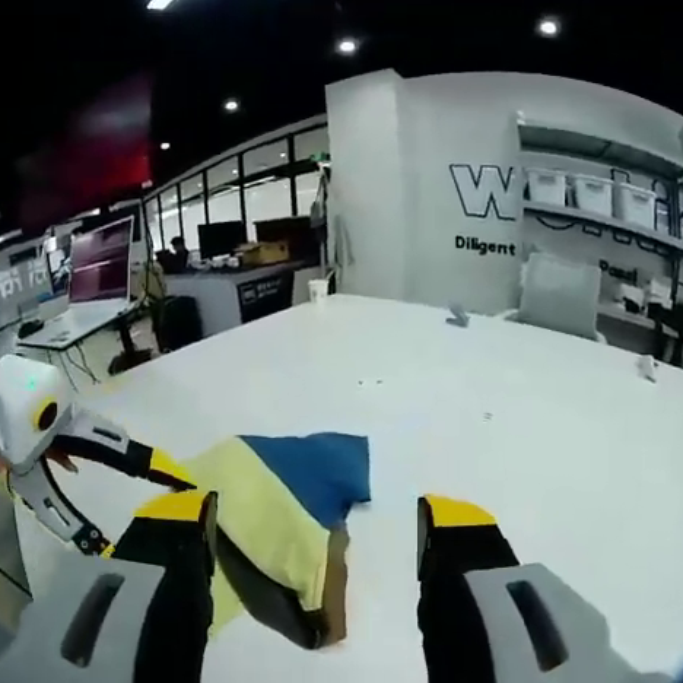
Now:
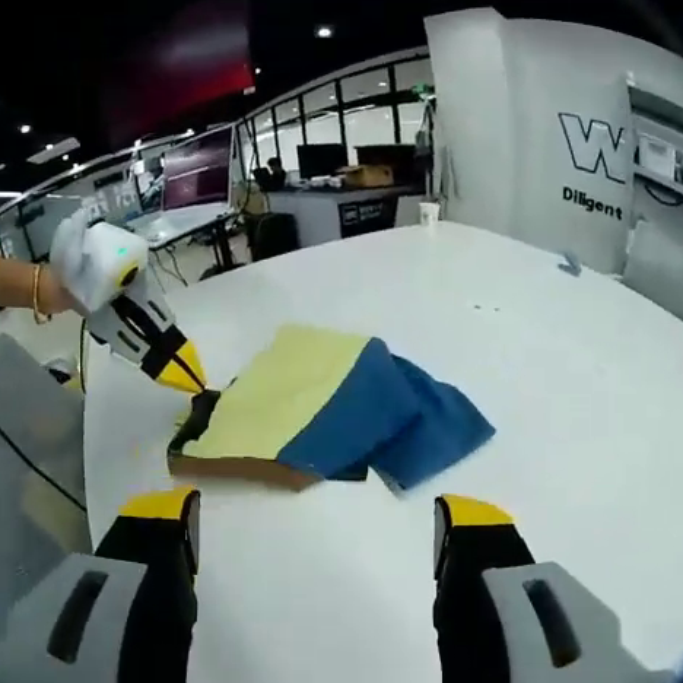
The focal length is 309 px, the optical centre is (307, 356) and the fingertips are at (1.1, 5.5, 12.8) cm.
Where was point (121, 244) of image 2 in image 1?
[31, 376]
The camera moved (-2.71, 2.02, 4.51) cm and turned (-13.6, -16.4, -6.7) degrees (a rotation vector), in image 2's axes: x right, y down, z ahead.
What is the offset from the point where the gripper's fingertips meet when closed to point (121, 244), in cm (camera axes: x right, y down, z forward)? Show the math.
In image 1: (31, 376)
Lens distortion: too large to triangulate
Depth by eye ~ 20.0 cm
Right of the camera ~ -14.7 cm
Down from the camera ~ -8.8 cm
From the fingertips = (right, down, depth) - fingertips = (-14.7, -8.8, 20.0) - (1.1, 5.5, 12.8) = (-15.8, -14.3, 7.2) cm
Would the fingertips close on that exact spot? no
